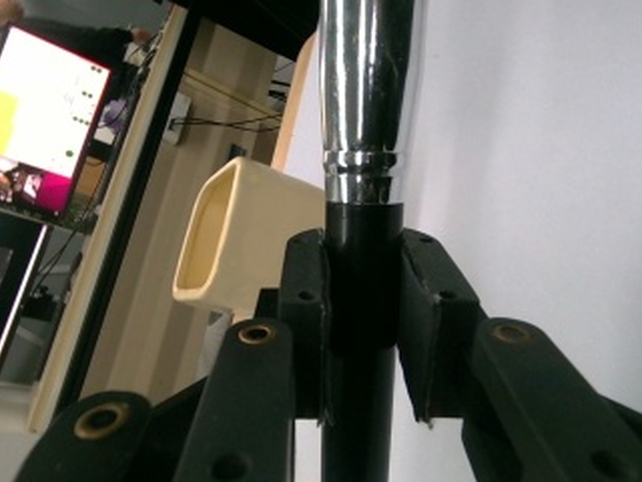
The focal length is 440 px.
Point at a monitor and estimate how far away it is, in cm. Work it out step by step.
Pixel: (39, 109)
Endpoints: (4, 205), (59, 48)
Size in pixels = sqrt((59 - 4)^2 + (205 - 48)^2) = 166 px
Actual size ≈ 58.8 cm
Depth = focal length * actual size / size in pixels = 440 * 58.8 / 166 = 155.9 cm
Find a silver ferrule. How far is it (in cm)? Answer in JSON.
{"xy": [370, 107], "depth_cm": 7.3}
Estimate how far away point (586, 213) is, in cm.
18.2
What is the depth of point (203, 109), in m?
1.535
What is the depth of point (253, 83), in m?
1.666
